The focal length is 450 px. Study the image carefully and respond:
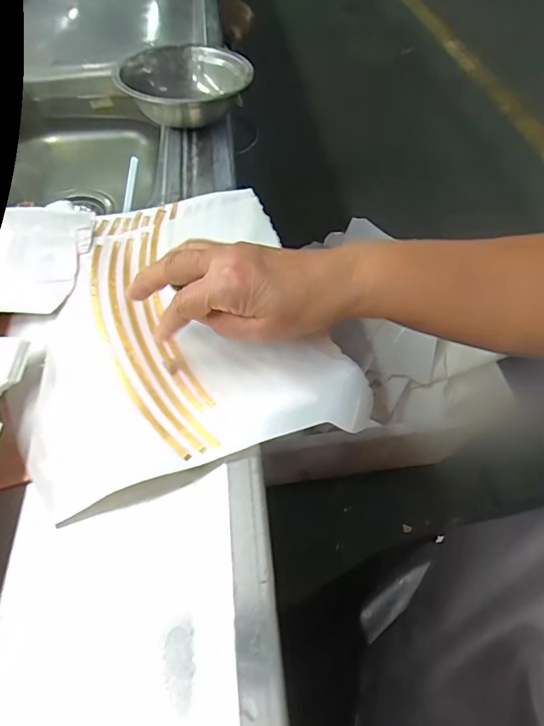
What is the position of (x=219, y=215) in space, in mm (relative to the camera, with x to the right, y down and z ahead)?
(-51, -144, 441)

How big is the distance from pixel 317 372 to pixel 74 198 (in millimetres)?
518

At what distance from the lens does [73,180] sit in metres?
0.75

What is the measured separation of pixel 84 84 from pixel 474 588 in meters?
0.85

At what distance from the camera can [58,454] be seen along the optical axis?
1.001ft

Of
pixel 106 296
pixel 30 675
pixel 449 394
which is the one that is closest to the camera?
pixel 30 675

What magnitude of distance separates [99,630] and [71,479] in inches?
3.63

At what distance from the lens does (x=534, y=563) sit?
0.17m

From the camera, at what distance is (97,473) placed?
29.2 cm

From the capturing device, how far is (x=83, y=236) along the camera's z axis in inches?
16.62

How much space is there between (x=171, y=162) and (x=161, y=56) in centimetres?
18.6

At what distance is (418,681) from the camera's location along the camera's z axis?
21.4 centimetres

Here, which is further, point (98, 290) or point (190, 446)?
point (98, 290)

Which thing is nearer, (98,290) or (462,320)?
(462,320)

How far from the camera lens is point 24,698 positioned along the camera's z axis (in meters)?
0.25

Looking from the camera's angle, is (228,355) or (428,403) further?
(428,403)

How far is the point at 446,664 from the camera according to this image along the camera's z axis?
0.642 feet

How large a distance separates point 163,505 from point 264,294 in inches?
6.16

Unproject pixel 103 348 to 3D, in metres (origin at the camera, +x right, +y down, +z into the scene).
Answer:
(-0.127, -0.011, 0.341)

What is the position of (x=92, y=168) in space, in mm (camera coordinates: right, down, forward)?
(-295, -319, 740)

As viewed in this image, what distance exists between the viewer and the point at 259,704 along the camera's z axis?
0.22 m

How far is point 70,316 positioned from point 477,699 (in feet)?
1.16

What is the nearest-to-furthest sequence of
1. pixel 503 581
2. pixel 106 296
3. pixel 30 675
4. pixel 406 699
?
1. pixel 503 581
2. pixel 406 699
3. pixel 30 675
4. pixel 106 296
